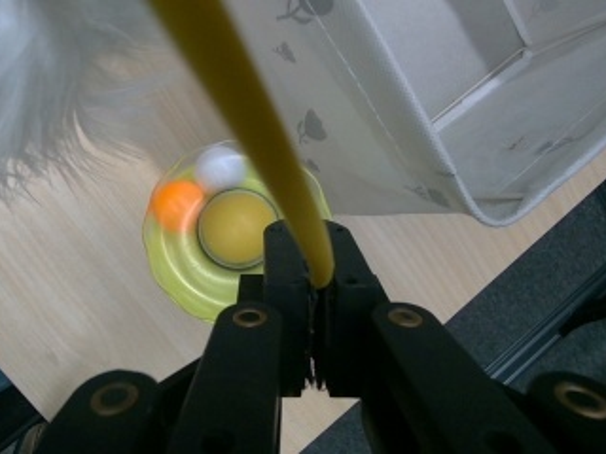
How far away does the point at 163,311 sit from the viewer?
32.2 centimetres

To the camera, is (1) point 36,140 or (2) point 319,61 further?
(1) point 36,140

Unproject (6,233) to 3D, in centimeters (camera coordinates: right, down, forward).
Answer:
(-22.1, 0.5, 28.6)

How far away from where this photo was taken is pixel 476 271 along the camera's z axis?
408 millimetres

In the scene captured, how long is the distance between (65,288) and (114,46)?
19.0 cm

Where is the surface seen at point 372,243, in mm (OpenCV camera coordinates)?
(61, 14, 375)

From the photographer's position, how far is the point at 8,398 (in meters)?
0.358

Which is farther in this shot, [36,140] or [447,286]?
[447,286]

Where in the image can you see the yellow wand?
(260,133)

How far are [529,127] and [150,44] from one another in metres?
0.271

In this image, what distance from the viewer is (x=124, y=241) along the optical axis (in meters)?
0.311

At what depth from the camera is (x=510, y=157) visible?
9.03 inches

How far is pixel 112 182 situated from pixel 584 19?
40.4 cm

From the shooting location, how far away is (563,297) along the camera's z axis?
1.258 m

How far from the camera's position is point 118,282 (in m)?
0.311

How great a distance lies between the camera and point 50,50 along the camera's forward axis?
0.926 ft

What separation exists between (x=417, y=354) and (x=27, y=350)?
330 millimetres

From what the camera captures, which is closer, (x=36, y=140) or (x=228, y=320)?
(x=228, y=320)
